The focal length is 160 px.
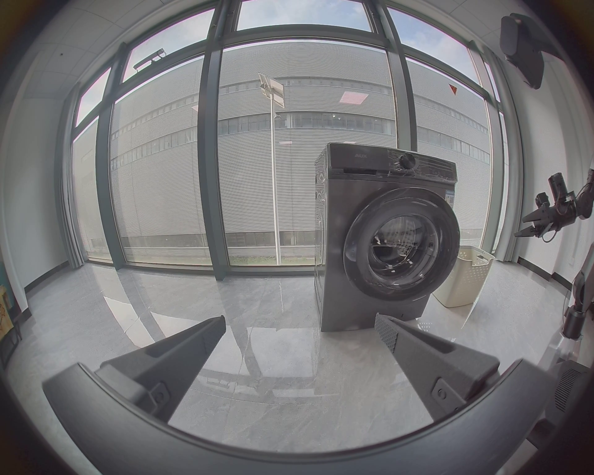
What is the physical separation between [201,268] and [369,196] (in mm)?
1393

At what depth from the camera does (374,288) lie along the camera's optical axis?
632mm

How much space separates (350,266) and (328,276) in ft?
0.328

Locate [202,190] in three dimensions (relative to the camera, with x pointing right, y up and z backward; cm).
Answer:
(-64.1, 32.2, -99.0)

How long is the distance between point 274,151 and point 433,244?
1102 mm

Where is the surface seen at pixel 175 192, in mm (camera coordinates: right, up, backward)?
(-994, 363, -1112)

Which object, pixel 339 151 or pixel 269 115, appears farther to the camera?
pixel 269 115

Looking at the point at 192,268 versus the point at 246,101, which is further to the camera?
the point at 192,268

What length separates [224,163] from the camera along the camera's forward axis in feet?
3.542

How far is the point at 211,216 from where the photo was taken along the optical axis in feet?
3.460

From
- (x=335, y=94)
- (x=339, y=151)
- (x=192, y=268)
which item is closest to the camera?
(x=339, y=151)

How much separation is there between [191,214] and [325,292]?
46.87 inches

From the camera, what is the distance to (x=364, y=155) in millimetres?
471

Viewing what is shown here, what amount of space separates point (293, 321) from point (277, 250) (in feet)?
1.967

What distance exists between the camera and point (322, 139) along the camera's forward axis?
1.024 m

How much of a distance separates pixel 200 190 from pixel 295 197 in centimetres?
67.5

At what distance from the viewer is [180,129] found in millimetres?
944

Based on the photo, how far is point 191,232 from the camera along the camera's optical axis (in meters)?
1.220

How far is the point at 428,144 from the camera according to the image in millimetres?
949

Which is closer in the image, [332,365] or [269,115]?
[332,365]

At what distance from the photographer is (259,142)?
1.035 m

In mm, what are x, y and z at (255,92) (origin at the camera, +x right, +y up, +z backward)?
(-301, 1063, -913)

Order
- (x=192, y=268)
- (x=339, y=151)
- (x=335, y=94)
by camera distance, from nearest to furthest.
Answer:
(x=339, y=151), (x=335, y=94), (x=192, y=268)
